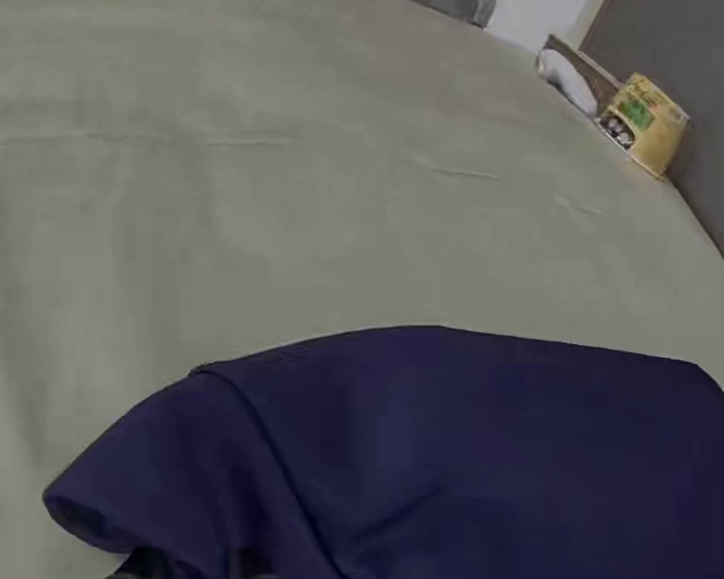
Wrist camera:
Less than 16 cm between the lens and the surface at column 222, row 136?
no
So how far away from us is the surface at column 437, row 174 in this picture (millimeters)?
The depth is 273 mm.
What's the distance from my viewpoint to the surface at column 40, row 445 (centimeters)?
I'd say 9.6 cm.
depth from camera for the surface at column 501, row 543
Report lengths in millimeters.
Looks like 127 mm.
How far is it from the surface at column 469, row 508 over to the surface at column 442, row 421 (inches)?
Looks like 1.1 in.
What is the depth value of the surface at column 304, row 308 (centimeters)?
That's 16.4 cm.
